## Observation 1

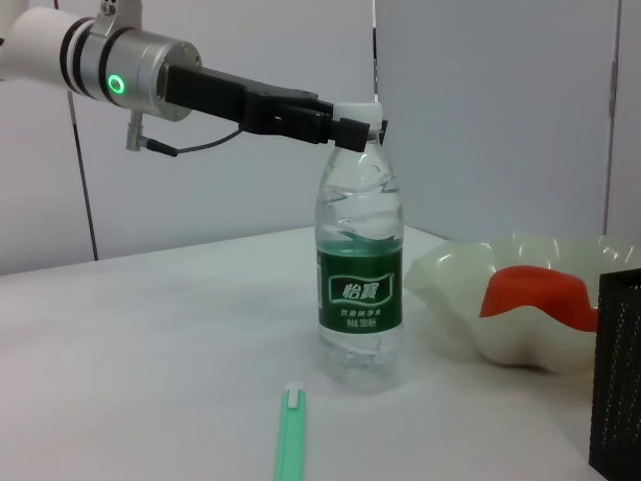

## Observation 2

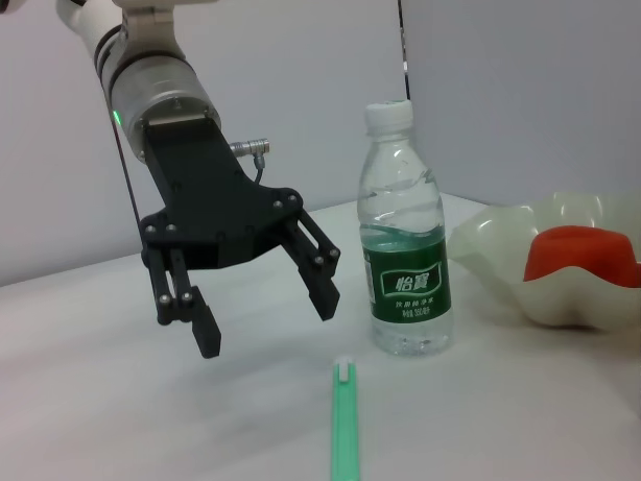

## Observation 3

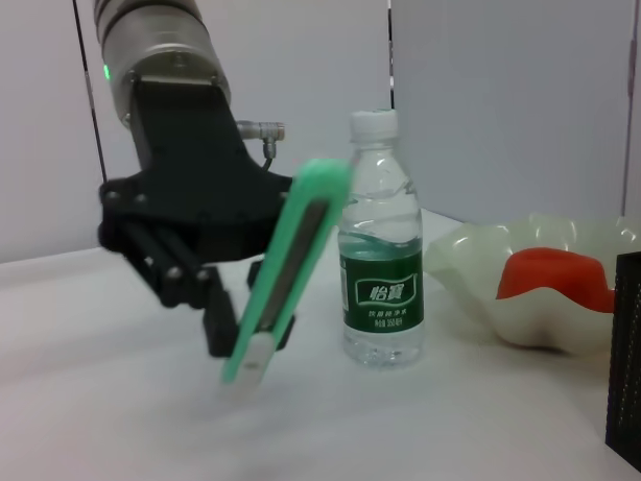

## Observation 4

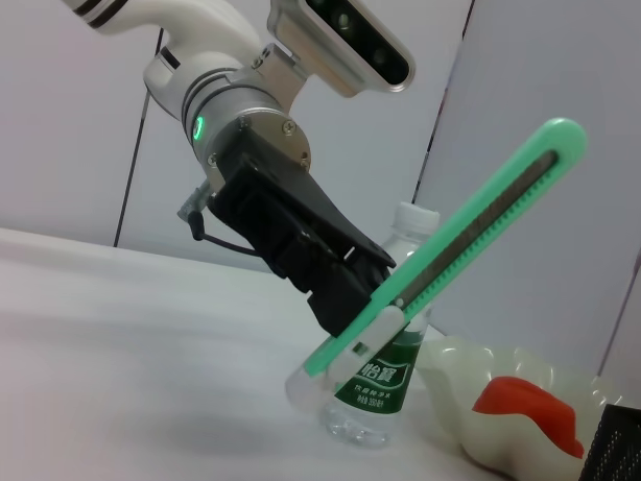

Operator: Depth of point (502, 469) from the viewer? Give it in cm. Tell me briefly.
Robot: Looks like 46.7 centimeters.
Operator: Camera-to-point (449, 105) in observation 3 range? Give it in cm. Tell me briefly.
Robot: 79.0 centimeters or so.
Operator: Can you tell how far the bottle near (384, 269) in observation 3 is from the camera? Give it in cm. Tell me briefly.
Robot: Around 42.5 centimeters.
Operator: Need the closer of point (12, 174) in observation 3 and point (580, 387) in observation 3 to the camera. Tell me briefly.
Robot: The nearer one is point (580, 387) in observation 3.
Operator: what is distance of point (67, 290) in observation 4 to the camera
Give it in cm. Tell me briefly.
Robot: Roughly 61.1 centimeters from the viewpoint.
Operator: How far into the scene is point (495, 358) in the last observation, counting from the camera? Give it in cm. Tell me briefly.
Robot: Depth: 61.3 centimeters.
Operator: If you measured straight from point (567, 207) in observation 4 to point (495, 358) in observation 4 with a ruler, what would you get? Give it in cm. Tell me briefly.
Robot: 19.3 centimeters
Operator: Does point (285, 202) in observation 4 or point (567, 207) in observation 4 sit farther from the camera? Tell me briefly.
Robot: That's point (567, 207) in observation 4.
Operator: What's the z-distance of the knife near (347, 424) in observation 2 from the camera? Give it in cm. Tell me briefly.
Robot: Approximately 37.2 centimeters.
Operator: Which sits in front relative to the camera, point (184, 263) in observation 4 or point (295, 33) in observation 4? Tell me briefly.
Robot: Point (295, 33) in observation 4, it seems.
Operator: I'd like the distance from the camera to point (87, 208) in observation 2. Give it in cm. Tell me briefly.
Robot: That's 81.0 centimeters.
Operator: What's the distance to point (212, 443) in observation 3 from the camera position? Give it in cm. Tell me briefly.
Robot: About 37.4 centimeters.
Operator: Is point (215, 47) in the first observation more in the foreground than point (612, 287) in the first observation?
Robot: No.
